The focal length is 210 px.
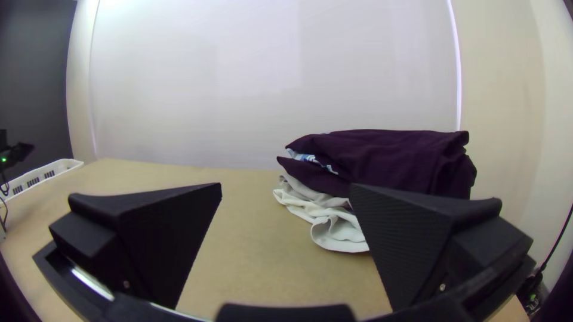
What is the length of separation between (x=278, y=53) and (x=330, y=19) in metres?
0.210

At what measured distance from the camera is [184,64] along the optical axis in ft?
2.226

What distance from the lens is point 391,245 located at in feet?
0.208

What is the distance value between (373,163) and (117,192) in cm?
59.3

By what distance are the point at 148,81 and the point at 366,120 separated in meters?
0.875

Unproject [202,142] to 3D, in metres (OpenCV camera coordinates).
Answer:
(-0.319, 0.021, 0.726)

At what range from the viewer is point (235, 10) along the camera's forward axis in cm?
61.5

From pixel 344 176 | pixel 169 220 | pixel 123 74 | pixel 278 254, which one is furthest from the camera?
pixel 123 74

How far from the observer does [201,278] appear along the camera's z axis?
0.195 m

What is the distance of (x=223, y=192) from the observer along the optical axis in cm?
43.9

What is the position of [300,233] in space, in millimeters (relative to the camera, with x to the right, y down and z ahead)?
(21, 152, 297)

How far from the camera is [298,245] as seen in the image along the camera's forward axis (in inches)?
10.57

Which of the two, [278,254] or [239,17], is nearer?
[278,254]

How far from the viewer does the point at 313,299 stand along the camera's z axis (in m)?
0.171

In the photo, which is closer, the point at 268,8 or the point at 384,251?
the point at 384,251

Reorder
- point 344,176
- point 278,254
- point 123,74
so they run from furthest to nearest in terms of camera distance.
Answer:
point 123,74 > point 344,176 > point 278,254

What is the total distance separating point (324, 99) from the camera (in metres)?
0.642

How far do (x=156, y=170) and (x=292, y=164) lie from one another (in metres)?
0.480

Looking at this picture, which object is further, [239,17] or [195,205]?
[239,17]

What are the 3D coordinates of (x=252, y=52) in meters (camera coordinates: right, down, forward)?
(-0.117, -0.284, 0.641)

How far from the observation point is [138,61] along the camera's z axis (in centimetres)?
70.4

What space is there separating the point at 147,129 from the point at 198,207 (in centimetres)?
89.5

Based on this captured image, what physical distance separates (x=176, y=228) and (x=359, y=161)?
24.8 centimetres
